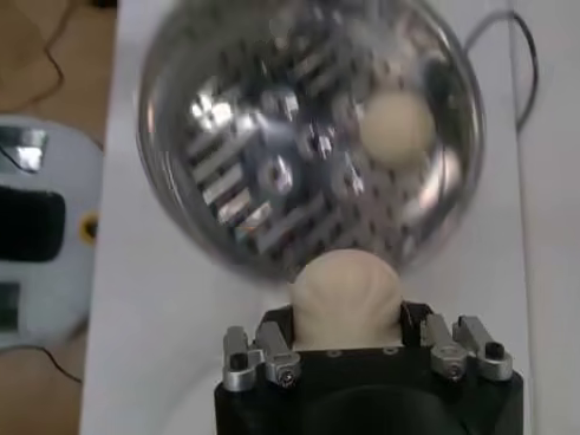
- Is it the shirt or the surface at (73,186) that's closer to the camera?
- shirt not found
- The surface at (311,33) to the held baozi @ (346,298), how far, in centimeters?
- 30.4 centimetres
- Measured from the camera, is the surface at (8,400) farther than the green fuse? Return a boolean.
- no green fuse in view
